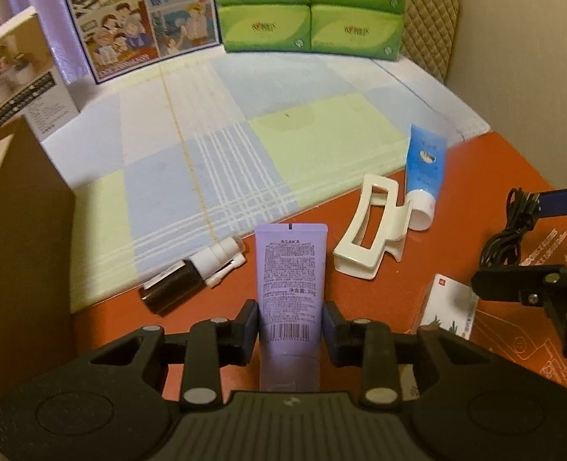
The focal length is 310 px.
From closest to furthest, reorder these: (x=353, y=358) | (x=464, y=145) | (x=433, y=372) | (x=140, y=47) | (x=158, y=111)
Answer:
(x=433, y=372) < (x=353, y=358) < (x=464, y=145) < (x=158, y=111) < (x=140, y=47)

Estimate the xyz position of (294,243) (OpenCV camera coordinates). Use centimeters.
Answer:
(0.6, 0.7, 16.6)

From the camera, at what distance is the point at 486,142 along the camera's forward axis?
0.314 metres

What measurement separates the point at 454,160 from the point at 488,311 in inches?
6.70

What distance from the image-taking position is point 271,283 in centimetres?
15.2

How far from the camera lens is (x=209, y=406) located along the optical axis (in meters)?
0.057

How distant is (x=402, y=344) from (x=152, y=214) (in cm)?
24.5

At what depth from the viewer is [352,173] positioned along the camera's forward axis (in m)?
0.286

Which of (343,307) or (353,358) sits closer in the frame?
(353,358)

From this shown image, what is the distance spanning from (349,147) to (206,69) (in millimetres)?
253

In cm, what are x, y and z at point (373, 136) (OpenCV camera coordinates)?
(9.6, -10.2, 31.4)

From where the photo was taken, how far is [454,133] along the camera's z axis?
0.318m

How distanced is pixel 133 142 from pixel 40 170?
127 millimetres

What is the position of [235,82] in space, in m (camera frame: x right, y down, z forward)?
(-0.065, -0.197, 0.376)

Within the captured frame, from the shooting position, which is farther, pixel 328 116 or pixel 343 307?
pixel 328 116

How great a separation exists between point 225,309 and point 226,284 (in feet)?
0.066

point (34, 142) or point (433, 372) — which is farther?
point (34, 142)

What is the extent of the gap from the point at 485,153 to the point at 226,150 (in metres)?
0.299

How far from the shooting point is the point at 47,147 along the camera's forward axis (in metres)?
0.334

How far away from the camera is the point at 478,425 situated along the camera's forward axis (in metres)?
0.043

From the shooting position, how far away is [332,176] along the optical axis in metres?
0.285

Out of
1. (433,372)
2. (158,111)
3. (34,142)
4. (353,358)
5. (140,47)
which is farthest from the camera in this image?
(140,47)

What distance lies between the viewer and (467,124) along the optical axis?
1.075 ft
